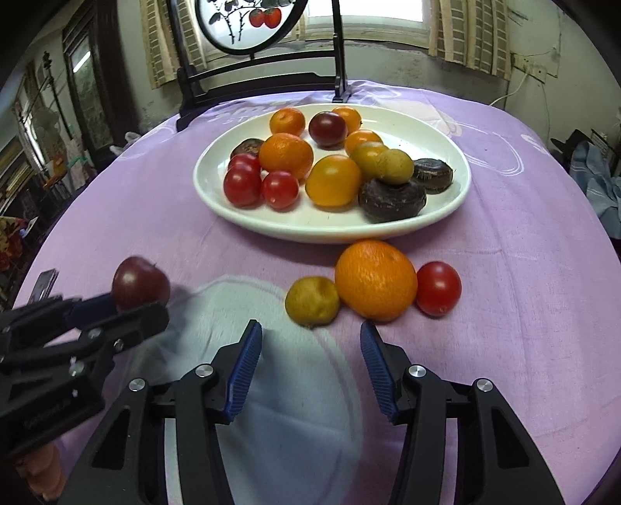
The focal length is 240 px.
Would the red cherry tomato at (438, 293) have to move rightward in the image to sit directly above or below the yellow-green fruit at (311, 302)? no
Suppose a hand passes sideways just in front of the lens, blocking the yellow-green fruit at (311, 302) earlier than the red cherry tomato at (438, 293). From which side, right or left, did it enter? left
